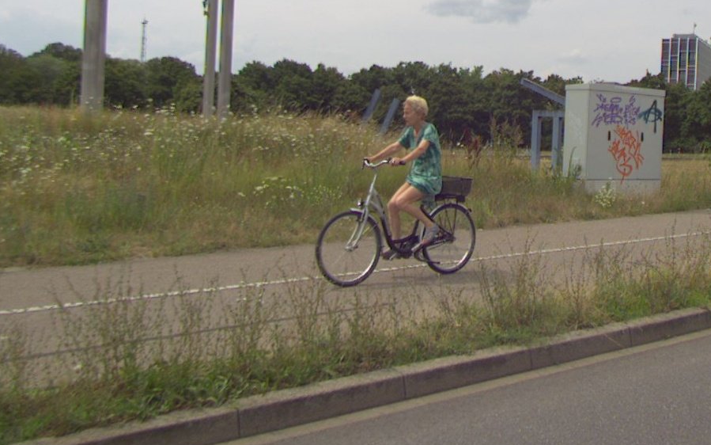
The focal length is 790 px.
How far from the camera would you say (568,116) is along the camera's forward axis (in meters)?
14.0

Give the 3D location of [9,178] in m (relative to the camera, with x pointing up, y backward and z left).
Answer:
(0.66, -12.18, 4.90)

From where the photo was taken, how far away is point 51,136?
13.5 m

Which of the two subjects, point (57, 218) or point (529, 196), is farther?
point (529, 196)

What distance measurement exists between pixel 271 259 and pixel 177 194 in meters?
2.68

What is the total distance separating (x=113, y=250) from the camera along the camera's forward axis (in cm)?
831

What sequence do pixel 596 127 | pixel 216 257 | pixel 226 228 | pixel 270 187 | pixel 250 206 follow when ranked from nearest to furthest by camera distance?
pixel 216 257
pixel 226 228
pixel 250 206
pixel 270 187
pixel 596 127

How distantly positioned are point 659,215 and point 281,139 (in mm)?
7084

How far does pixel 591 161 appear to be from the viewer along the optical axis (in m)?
13.7

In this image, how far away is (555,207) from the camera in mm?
11504

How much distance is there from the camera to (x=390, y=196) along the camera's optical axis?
7.13 metres

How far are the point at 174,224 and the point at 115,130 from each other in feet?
19.8

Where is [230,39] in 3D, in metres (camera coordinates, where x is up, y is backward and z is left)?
(4.04, -18.23, 2.81)

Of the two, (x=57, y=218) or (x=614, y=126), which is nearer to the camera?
(x=57, y=218)

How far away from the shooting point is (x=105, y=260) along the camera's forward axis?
807 centimetres

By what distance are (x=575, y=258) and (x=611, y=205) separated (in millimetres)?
4248

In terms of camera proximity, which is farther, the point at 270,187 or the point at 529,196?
the point at 529,196

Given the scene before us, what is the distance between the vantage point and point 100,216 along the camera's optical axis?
9.54 metres

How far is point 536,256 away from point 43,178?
691cm

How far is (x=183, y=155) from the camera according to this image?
473 inches

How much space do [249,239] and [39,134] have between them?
6.02 meters

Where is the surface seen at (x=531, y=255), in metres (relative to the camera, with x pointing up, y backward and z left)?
(-0.34, -8.34, -1.89)

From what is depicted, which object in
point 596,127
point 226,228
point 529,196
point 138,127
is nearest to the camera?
point 226,228
